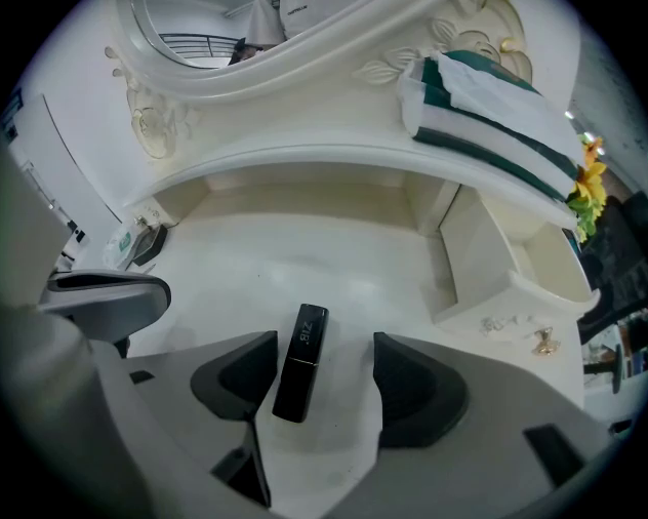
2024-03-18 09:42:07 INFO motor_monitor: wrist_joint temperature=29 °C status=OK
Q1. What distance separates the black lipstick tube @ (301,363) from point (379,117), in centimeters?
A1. 24.9 centimeters

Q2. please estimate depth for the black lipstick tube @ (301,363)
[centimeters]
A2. 9.0 centimeters

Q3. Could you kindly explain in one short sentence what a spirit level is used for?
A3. A spirit level is used to check whether a surface is perfectly horizontal or vertical.

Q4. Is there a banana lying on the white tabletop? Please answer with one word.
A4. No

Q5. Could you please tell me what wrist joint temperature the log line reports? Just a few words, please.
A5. 29 °C

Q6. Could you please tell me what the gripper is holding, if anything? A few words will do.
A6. Nothing; its jaws are open

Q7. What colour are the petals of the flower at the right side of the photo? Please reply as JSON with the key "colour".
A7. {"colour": "yellow"}

